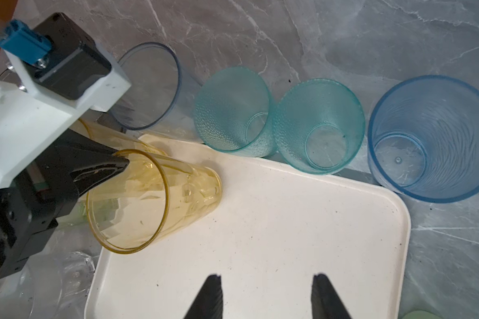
1. If the image is split into two equal columns numbered 0 and 1 from the left, which holds the teal tumbler at (x=314, y=146), column 0 or column 1?
[A] column 1
[B] column 0
[A]
2. Turning the photo 90 degrees so its right edge becomes the bottom, would the teal tumbler at (x=314, y=146) be above or below the gripper?
[A] below
[B] above
[A]
